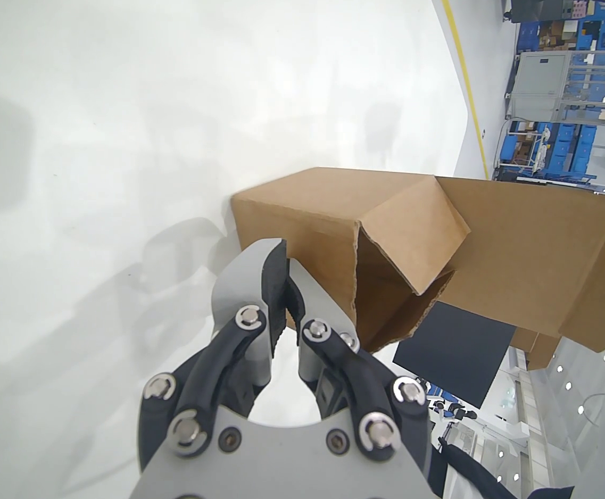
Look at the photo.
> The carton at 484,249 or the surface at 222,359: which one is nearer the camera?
Going with the surface at 222,359.
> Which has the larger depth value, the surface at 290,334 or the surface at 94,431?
Farther: the surface at 290,334
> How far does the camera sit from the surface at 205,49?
Somewhere near 11.1 cm.
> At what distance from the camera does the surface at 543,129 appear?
I'd estimate 534.6 cm.
